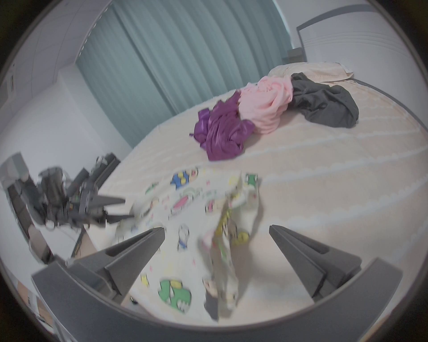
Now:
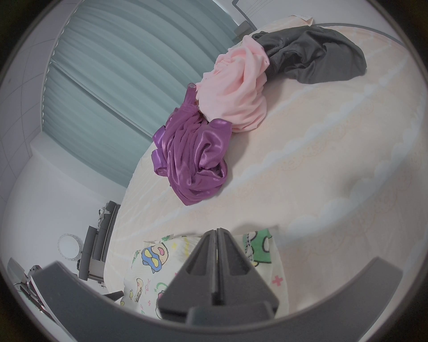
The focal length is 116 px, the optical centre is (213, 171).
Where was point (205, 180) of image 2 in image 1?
[231, 146]
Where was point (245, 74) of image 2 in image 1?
[274, 101]
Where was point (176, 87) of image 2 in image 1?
[216, 77]
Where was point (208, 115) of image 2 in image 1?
[242, 115]
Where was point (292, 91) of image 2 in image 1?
[297, 121]
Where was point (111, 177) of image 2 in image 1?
[122, 132]
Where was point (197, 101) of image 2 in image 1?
[238, 103]
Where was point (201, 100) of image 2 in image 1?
[242, 104]
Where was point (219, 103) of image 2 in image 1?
[253, 112]
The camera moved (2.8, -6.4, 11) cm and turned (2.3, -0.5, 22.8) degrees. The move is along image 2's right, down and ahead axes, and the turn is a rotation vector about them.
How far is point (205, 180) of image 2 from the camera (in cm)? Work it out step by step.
Same point in image 1: (231, 146)
Lens distortion: small
Corrected for the turn = (231, 146) rotated by (-2.3, 0.5, -22.8) degrees = (222, 146)
Disparity in y = 146 - 180 = -34 px
Pixels from centre = 146 - 171 = -25 px
Depth = (focal length * move down - pixels from centre * move ahead) / disparity = (116 * (-6.4) - (-25) * 11) / (-34) = (-742.4 - (-275)) / (-34) = -467.4 / (-34) = 13.7 cm
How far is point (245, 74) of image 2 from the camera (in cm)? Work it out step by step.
Same point in image 1: (274, 101)
Lens distortion: too large to triangulate
Depth ~ 12.5 cm
